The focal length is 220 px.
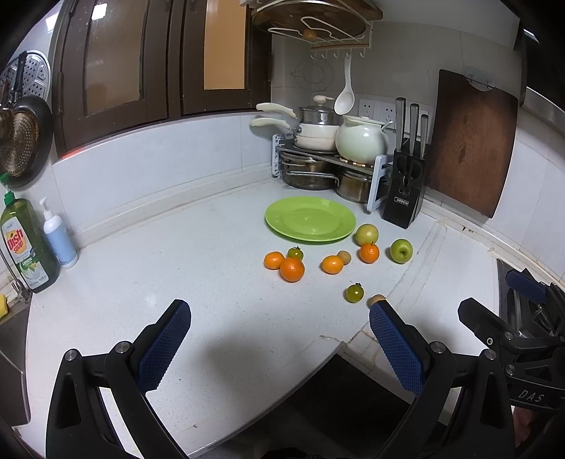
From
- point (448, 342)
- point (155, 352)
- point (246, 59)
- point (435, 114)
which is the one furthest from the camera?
point (246, 59)

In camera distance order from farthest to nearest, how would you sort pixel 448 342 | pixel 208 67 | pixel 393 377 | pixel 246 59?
1. pixel 246 59
2. pixel 208 67
3. pixel 448 342
4. pixel 393 377

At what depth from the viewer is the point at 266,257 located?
15.18 inches

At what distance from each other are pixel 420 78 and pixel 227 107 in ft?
2.121

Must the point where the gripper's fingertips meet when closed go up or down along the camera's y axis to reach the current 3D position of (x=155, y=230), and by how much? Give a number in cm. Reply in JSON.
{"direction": "up", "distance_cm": 5.8}

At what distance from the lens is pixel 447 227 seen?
54.5 cm

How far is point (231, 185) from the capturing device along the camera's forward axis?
27.56 inches

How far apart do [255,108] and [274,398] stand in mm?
841

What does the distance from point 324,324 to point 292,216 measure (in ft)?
1.031

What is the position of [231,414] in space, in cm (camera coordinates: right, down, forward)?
(-5.5, 19.6, 18.1)

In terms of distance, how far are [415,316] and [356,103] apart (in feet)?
2.325

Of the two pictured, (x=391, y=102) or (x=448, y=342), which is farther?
(x=391, y=102)

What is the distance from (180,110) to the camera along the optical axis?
53.4 cm

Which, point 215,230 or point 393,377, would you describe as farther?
point 215,230

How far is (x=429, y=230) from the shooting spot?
524mm

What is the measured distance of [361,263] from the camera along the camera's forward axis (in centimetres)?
40.7

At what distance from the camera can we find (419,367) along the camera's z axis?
2.21 inches

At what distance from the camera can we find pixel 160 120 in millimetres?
505

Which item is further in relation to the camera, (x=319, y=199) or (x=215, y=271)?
(x=319, y=199)

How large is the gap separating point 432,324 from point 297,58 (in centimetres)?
87.1

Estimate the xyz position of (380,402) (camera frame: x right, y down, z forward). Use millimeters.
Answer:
(146, 238, 227)

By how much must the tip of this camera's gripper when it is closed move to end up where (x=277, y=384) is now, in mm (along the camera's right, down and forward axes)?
(-4, 137, 87)

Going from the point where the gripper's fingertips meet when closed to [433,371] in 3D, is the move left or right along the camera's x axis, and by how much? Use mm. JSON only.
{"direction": "right", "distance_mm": 53}

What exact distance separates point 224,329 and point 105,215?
1.576 feet

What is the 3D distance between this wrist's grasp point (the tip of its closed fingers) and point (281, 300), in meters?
0.209

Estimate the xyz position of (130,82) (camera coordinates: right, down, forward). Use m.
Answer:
(-0.425, -0.443, 0.379)

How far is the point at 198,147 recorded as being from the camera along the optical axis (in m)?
0.575
